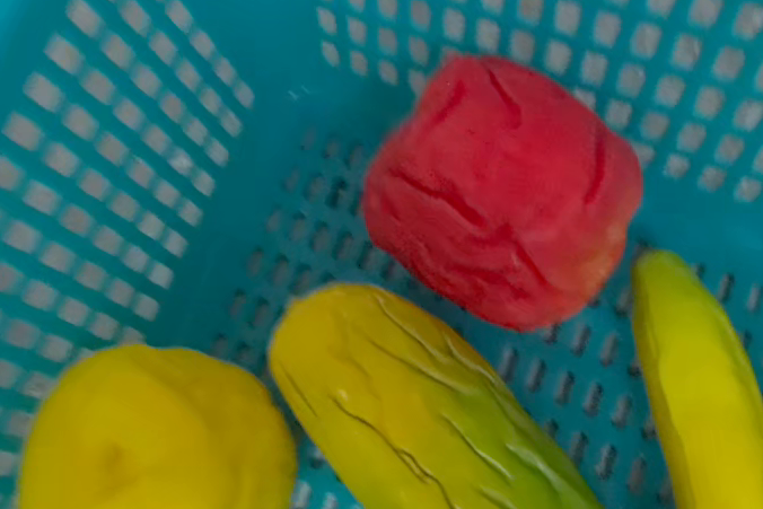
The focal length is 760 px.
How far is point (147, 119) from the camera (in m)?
0.225
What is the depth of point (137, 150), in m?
0.223
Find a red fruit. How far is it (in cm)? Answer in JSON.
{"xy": [500, 190], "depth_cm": 18.9}
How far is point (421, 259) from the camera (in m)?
0.210
